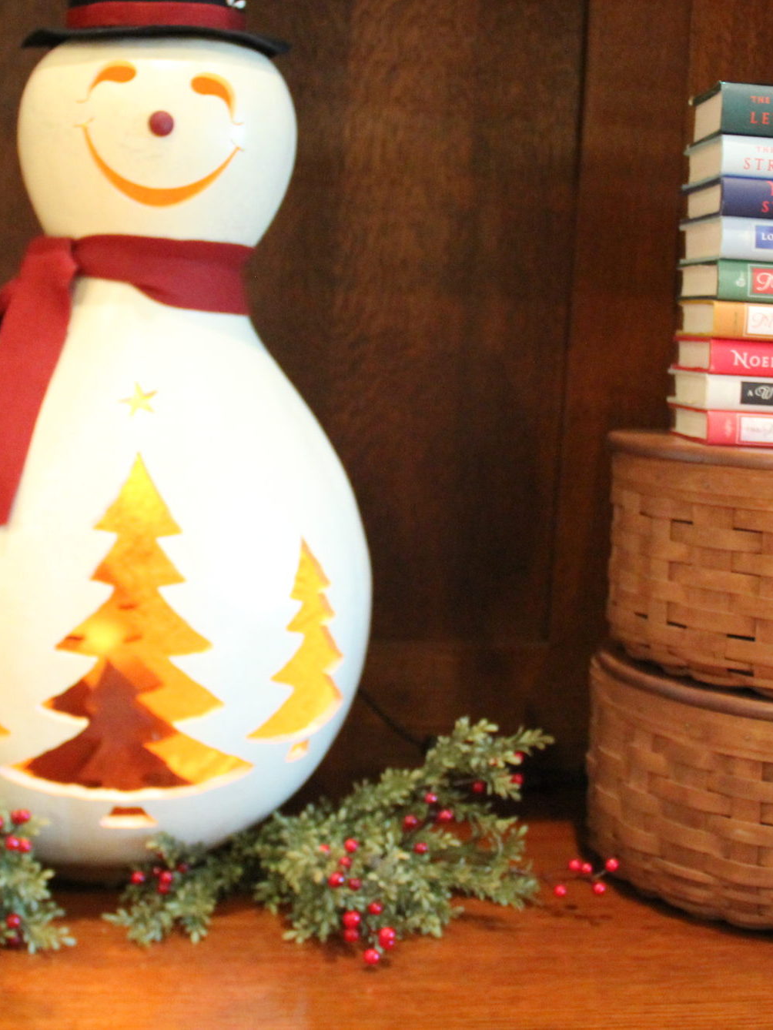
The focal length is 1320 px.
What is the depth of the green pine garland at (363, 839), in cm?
87.5
